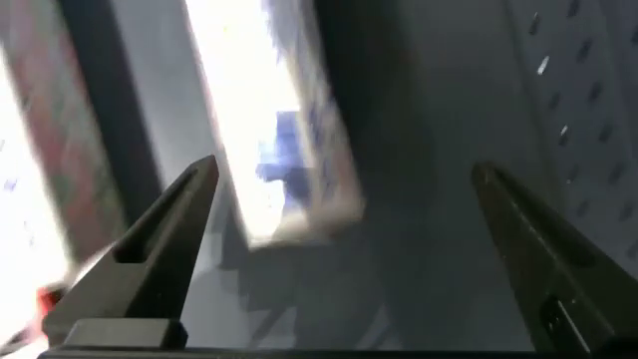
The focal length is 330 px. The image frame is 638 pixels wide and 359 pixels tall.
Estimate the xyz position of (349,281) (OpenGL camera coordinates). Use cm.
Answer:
(1.9, -5.6, -18.1)

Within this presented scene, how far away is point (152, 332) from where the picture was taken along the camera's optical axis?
0.063 meters

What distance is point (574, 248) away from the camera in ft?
0.269

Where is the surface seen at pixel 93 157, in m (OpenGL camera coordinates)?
(-0.090, 0.010, -0.134)

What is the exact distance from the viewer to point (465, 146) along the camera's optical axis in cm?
20.8

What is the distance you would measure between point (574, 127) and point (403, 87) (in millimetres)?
111

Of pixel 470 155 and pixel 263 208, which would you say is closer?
pixel 263 208

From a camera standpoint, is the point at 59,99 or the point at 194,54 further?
the point at 194,54

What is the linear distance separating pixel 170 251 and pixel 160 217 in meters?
0.012

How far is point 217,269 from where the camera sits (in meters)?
0.159

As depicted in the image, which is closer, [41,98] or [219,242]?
[41,98]

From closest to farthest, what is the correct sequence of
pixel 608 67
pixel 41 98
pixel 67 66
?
pixel 41 98, pixel 67 66, pixel 608 67

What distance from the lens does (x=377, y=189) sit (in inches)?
7.43

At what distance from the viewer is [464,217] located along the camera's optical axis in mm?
207

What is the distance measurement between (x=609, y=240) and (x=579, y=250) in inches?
6.96

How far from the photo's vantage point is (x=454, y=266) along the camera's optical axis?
204 mm

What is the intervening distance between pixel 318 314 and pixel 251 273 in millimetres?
43

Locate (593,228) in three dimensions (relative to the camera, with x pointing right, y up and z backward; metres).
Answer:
(0.181, -0.031, -0.211)

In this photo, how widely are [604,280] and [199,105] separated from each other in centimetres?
16.4

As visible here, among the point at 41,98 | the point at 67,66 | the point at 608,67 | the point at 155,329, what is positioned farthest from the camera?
the point at 608,67

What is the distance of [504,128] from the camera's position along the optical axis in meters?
0.208

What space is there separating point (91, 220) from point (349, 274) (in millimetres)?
123

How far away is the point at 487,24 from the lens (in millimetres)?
205
